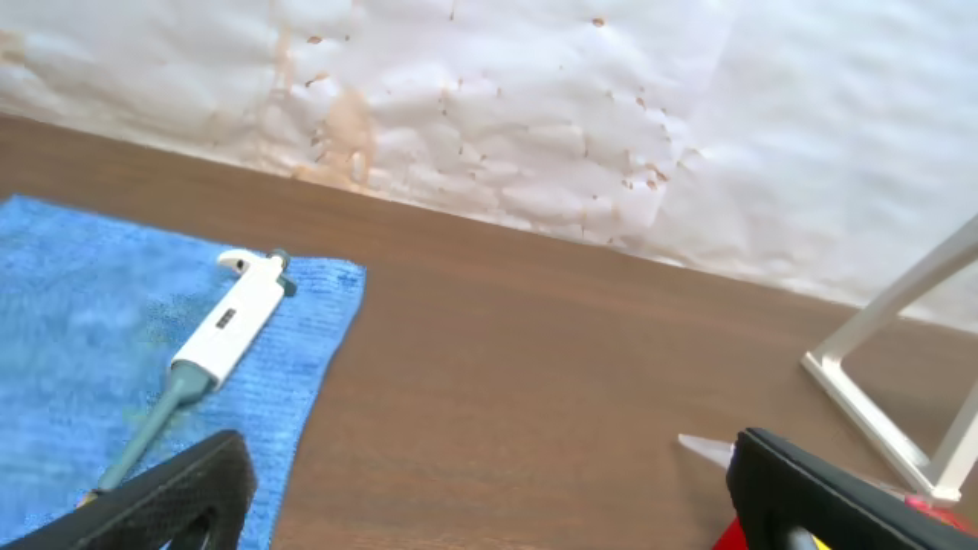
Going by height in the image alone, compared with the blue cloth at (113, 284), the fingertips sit lower.
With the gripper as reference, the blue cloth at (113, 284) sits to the left.
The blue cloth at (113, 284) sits 356 millimeters from the camera.
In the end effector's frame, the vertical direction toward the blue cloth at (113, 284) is down.
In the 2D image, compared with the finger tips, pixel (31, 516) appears lower.
